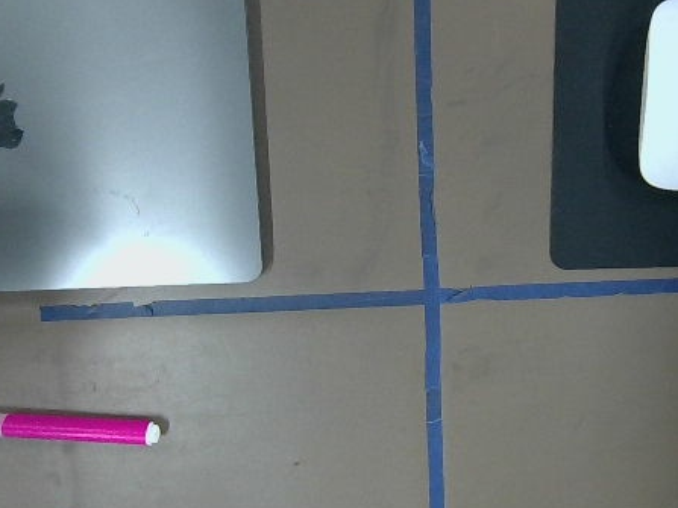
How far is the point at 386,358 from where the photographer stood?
46.0cm

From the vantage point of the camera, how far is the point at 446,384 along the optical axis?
1.508 feet

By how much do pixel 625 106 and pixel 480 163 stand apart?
0.317 feet

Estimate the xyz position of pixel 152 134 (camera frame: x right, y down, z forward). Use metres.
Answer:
(-0.112, -0.072, 0.444)

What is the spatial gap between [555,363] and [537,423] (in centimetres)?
4.4

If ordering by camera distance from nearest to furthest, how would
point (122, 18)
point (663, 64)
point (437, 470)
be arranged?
point (663, 64)
point (122, 18)
point (437, 470)

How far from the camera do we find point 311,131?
0.444 meters

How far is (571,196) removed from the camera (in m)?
0.440

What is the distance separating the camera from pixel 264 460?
47.3 centimetres

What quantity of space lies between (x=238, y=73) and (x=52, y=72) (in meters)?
0.110

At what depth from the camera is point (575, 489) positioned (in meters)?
0.464

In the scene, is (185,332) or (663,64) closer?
(663,64)

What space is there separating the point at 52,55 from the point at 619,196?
35.6cm

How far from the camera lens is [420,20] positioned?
43.2 cm

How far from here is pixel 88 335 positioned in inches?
18.43

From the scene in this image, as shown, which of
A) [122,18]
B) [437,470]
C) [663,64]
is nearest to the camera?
[663,64]

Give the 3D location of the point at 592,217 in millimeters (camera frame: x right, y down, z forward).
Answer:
(161, -24, 441)

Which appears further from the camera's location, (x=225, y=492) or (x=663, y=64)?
(x=225, y=492)

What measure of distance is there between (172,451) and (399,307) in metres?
0.180

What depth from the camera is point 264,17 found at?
0.437m

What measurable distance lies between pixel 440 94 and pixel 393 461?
0.793ft

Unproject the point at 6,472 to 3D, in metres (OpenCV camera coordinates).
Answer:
(-0.222, 0.147, 0.483)

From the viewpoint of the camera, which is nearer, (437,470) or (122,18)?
(122,18)
